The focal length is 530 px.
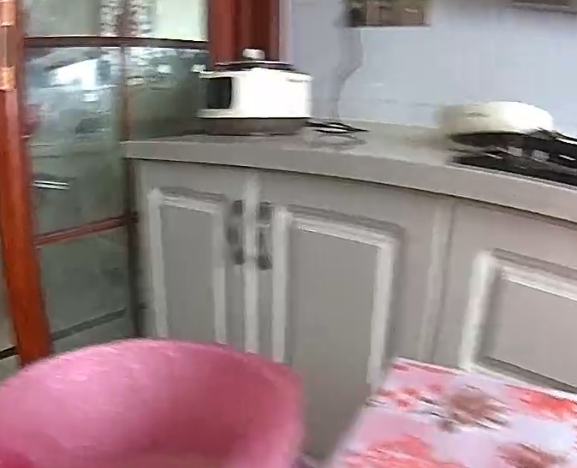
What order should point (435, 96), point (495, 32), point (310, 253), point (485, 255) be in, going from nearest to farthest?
point (485, 255)
point (310, 253)
point (495, 32)
point (435, 96)

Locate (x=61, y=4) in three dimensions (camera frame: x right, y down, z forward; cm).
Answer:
(-54.9, -60.7, 116.3)

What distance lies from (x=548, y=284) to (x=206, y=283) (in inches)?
27.95

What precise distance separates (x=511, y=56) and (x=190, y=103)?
3.025 ft

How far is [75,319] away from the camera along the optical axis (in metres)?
1.348

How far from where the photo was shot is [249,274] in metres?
1.035

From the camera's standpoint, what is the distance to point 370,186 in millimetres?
824

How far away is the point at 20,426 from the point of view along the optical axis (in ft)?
1.158

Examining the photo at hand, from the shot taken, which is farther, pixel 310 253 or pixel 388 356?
pixel 310 253

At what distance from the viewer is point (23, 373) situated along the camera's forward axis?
0.374m

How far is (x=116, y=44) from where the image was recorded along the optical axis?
1313mm

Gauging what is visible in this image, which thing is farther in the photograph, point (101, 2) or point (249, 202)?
point (101, 2)

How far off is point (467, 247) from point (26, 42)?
3.503 feet

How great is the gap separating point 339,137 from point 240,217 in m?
0.367

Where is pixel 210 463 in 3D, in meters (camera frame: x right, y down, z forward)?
(-0.068, 0.197, 0.424)

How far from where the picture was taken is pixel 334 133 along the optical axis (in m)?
1.361

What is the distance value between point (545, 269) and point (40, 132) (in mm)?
1127

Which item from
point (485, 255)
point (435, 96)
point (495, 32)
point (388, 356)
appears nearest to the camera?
point (485, 255)

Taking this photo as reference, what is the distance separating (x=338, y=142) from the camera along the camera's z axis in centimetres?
105.4

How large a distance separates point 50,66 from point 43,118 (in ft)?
0.441

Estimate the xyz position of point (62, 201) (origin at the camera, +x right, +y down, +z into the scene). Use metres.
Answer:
(-0.571, -0.101, 1.273)

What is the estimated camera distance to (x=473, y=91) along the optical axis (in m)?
1.243

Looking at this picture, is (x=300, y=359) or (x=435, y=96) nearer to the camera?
(x=300, y=359)
